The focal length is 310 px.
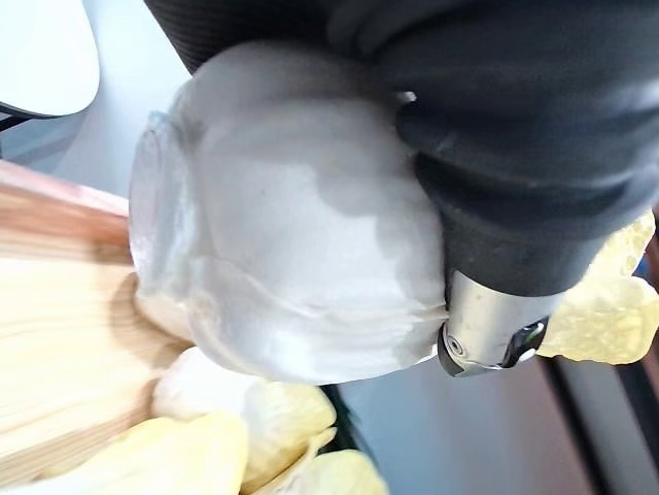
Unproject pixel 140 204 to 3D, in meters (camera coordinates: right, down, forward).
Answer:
(-0.054, -0.014, 0.086)

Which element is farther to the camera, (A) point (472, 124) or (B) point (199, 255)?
(B) point (199, 255)

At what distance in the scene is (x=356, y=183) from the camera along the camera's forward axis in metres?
0.07

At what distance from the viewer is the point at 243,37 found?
0.244 feet

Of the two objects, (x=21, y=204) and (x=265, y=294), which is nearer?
(x=265, y=294)

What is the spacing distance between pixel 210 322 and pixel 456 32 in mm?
81

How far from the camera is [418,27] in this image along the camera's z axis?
48mm

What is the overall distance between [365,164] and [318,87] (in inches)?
0.80

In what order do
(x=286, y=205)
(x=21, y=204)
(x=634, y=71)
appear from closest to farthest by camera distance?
(x=634, y=71)
(x=286, y=205)
(x=21, y=204)

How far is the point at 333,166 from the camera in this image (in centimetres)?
7.2

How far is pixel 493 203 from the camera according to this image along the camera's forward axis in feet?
0.20

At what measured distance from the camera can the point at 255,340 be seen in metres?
0.08

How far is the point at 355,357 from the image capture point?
0.09 m

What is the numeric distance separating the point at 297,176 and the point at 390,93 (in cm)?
2.9

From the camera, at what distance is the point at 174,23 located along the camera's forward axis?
0.07m

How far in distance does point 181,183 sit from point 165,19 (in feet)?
0.12

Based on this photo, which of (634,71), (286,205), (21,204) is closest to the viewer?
(634,71)

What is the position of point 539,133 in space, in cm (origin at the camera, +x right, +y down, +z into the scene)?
(3.1, -1.9, 4.9)

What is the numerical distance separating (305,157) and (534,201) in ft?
0.16

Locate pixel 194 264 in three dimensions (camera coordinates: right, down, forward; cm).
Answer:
(-3.8, 0.2, 8.2)

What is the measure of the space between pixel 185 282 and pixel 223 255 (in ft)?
0.05

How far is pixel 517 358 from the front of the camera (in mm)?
88

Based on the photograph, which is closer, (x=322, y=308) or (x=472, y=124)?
(x=472, y=124)
